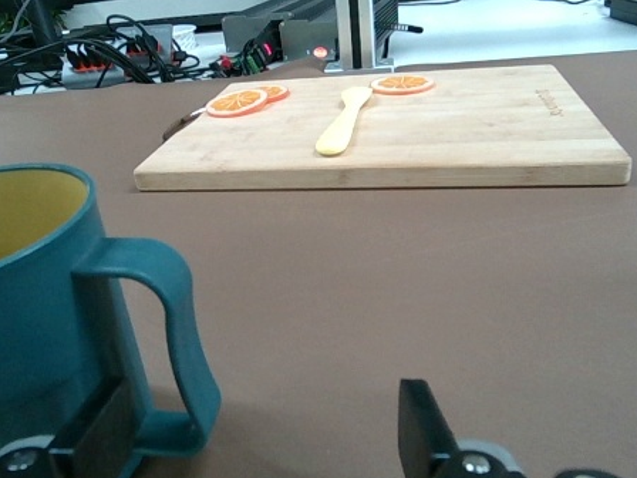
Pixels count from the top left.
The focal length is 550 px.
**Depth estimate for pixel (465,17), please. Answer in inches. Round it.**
37 inches.

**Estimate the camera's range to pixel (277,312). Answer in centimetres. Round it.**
26 centimetres.

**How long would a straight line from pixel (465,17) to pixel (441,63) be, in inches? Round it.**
14 inches.

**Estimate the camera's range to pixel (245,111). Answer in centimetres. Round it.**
48 centimetres.

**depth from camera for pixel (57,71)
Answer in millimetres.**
831 millimetres.

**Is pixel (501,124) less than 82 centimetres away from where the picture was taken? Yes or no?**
Yes.

